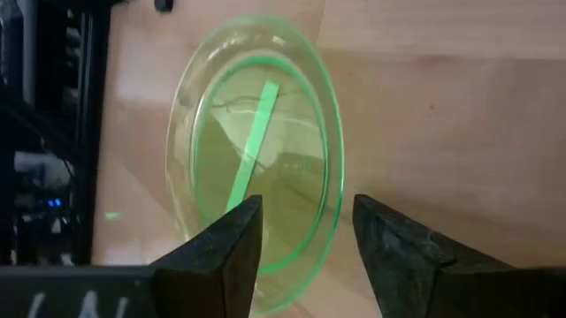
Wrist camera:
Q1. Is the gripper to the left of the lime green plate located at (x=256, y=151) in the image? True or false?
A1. false

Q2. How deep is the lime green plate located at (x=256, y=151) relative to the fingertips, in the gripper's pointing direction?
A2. 4.5 cm

